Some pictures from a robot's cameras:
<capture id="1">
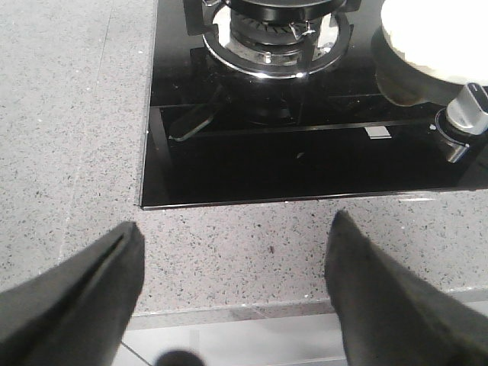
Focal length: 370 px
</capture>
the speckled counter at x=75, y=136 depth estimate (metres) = 0.37
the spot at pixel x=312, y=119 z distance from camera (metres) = 0.38
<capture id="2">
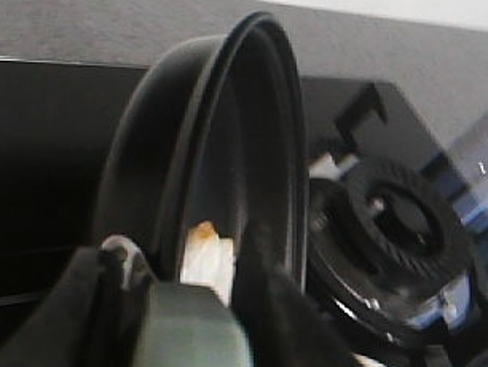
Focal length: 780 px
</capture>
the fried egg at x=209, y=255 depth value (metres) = 0.22
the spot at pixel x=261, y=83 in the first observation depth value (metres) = 0.41
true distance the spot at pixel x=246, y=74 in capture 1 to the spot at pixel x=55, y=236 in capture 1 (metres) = 0.25
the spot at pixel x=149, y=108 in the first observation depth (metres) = 0.39
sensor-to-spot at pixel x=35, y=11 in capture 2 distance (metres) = 0.58
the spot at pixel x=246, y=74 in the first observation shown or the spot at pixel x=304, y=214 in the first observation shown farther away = spot at pixel x=246, y=74 in the first observation shown
